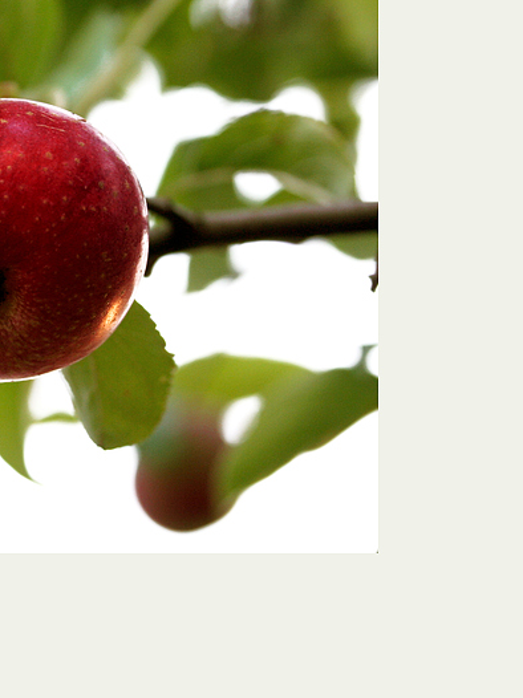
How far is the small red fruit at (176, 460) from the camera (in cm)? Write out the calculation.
Edges: (180, 403), (180, 532)
Actual span: about 5.9 cm
Span in pixels = 532 - 403 = 129 px
Focal length: about 3040 px
Depth = focal length * actual span / span in pixels = 3040 * 5.9 / 129 = 139.0 cm
